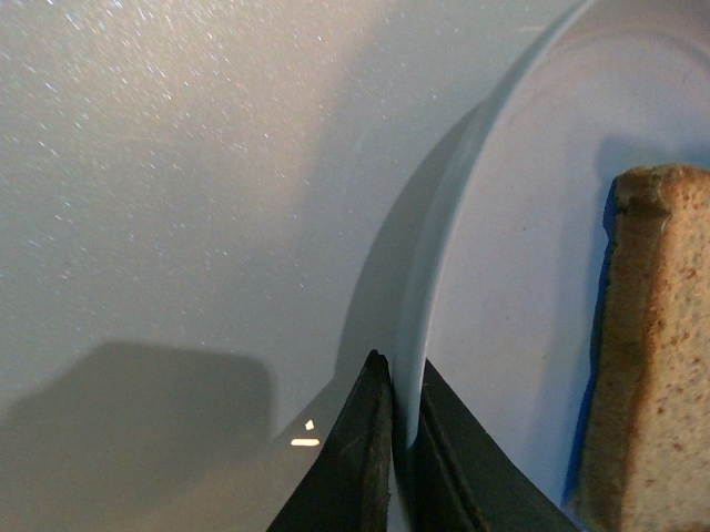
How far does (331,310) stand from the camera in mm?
105

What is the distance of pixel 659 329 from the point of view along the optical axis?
0.112m

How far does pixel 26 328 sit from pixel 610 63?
0.151m

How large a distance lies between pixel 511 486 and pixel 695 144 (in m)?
0.139

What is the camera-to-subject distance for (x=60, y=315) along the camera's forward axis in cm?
8.3

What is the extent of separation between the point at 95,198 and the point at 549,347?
0.116 meters

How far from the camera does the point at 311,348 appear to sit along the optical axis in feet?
0.341

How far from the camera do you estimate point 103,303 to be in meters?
0.085

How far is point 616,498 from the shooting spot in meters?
0.119

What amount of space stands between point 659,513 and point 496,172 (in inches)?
4.09

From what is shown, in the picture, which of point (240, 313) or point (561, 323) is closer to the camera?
point (240, 313)

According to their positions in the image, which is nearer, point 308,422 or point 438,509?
point 438,509

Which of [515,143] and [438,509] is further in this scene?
[515,143]

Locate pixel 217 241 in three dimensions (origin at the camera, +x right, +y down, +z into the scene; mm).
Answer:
(-29, -6, 93)

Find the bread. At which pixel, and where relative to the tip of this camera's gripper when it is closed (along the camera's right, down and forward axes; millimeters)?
(650, 365), offset (67, 3, 11)

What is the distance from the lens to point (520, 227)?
113mm

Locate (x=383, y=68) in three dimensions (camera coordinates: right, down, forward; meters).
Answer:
(0.007, -0.048, 0.104)

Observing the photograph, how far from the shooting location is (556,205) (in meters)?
0.118
